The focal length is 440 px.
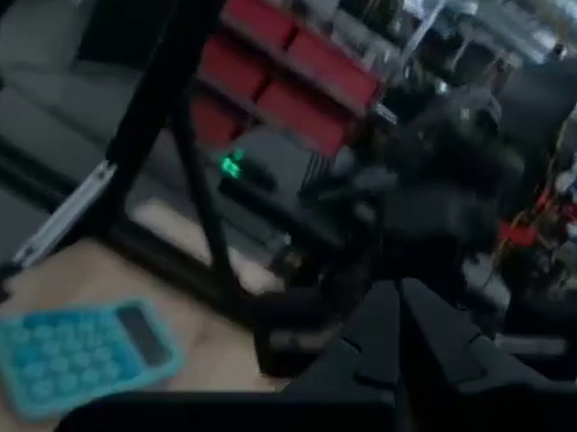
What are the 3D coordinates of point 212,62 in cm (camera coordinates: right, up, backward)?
(-41.9, 86.7, -255.8)

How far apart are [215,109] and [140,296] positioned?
2188 mm

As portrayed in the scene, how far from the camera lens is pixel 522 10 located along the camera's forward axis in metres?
3.88

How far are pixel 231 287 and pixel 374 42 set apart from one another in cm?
397.1

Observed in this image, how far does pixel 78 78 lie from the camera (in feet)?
11.34

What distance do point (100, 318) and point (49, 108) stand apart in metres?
2.71

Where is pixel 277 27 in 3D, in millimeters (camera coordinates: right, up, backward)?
(-54, 1031, -2433)

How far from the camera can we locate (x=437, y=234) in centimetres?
23.2

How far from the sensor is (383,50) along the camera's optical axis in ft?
13.48

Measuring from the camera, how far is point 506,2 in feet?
12.76

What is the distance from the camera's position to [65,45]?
385.3cm

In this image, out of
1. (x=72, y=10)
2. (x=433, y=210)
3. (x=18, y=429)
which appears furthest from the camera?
(x=72, y=10)

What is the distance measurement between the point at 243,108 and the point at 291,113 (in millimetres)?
281

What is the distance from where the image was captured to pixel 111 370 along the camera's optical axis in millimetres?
432

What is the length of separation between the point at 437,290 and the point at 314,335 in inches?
2.97

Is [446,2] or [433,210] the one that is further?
[446,2]

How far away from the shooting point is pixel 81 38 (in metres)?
3.72

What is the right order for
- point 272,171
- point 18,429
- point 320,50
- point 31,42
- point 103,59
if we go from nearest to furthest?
point 18,429 < point 272,171 < point 320,50 < point 31,42 < point 103,59

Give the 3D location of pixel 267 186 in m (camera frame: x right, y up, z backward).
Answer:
(-0.041, 0.063, -0.952)

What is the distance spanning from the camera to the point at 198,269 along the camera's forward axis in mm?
653

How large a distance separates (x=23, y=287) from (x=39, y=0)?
4.95 meters

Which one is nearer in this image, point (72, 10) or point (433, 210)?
point (433, 210)
